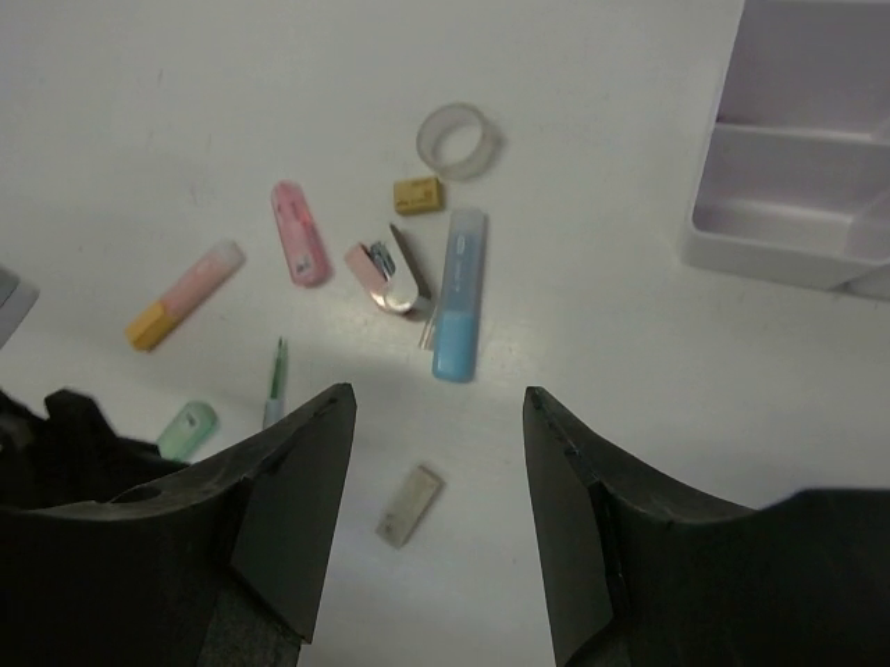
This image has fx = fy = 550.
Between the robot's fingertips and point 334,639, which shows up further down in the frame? point 334,639
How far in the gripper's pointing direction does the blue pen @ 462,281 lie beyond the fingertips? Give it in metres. 0.178
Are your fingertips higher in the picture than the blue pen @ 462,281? no
